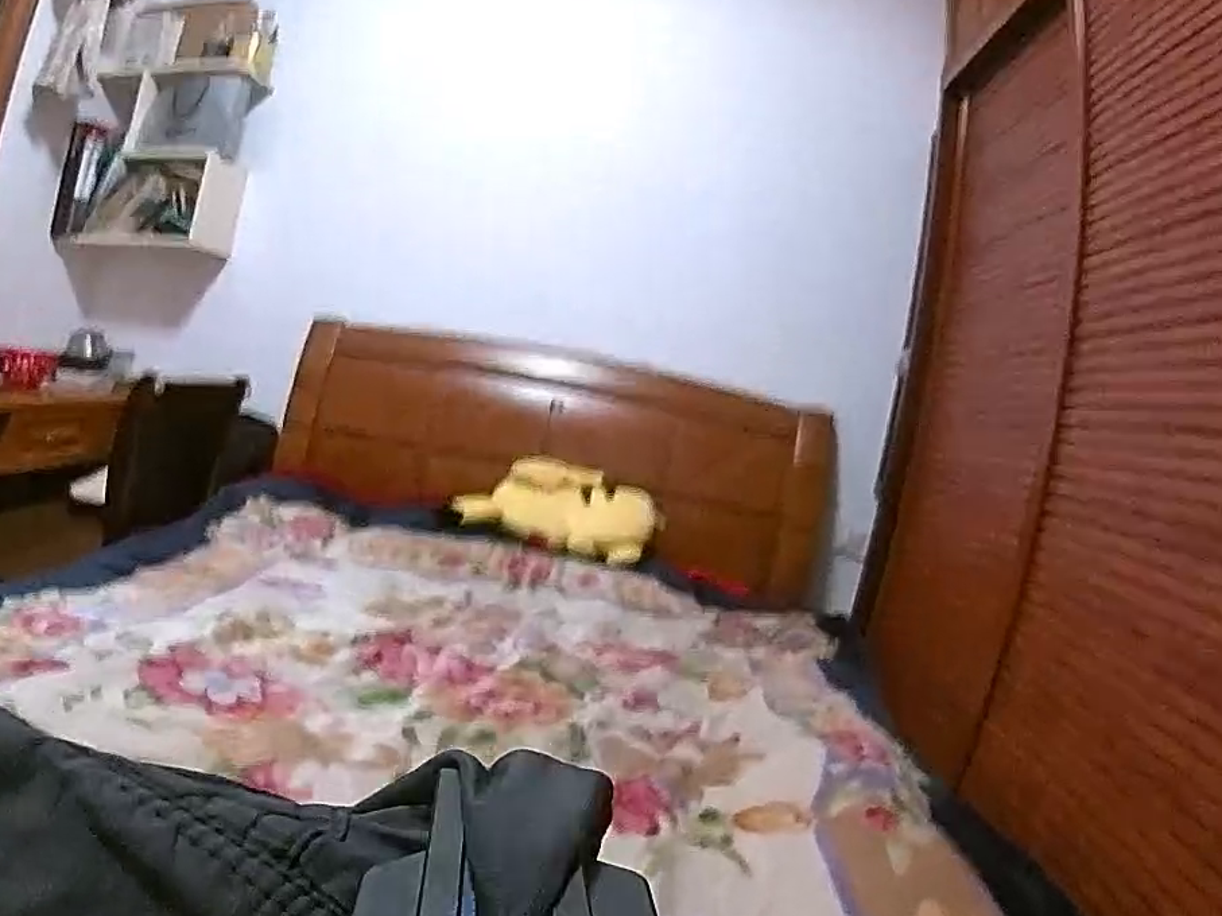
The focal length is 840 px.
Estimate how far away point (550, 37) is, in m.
1.98
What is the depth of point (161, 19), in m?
1.98
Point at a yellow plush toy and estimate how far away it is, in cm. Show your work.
Location: (555, 503)
Opposite edges: (495, 485), (653, 531)
Size in the image = sqrt((653 - 495)**2 + (531 - 485)**2) = 165 px
True size ~ 37.7 cm
Depth = focal length * true size / size in the image = 840 * 37.7 / 165 = 191.9 cm
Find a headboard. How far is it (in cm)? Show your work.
Location: (390, 411)
Opposite edges: (292, 389), (826, 513)
Size in the image = sqrt((826 - 292)**2 + (513 - 389)**2) = 548 px
True size ~ 143.6 cm
Depth = focal length * true size / size in the image = 840 * 143.6 / 548 = 220.1 cm
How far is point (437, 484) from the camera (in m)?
2.10
